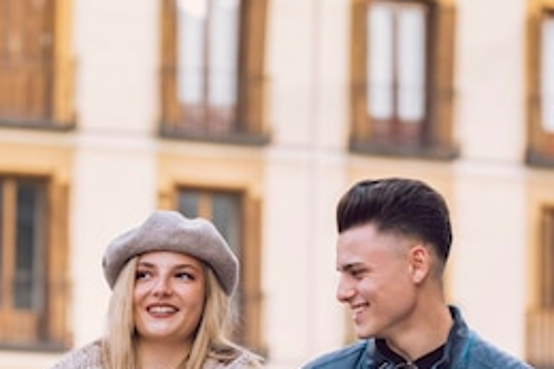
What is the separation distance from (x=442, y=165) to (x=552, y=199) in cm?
128

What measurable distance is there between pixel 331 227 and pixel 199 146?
1.51m

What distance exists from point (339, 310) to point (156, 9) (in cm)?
341

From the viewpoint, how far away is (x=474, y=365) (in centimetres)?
581

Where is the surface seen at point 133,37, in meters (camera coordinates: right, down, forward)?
(-1.39, -1.42, 31.95)

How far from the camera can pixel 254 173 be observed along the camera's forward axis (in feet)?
105

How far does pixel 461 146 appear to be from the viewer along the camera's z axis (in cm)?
3303

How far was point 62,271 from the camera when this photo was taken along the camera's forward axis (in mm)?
31402

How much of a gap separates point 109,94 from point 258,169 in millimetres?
1646

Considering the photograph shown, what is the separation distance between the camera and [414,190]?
5.81 meters

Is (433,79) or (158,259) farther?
(433,79)

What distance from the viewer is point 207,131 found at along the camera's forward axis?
105 feet

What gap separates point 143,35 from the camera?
3200 centimetres

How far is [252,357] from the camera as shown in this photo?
6.05m

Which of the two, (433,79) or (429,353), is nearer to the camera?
(429,353)

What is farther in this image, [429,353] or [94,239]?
[94,239]

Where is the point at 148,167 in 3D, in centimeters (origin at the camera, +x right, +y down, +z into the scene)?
(-124, -16, 3181)

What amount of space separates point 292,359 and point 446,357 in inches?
1034

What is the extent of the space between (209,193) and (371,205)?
26269 millimetres

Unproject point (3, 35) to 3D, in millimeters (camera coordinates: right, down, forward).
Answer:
(-2621, -1429, 31664)

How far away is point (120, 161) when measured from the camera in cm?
3174
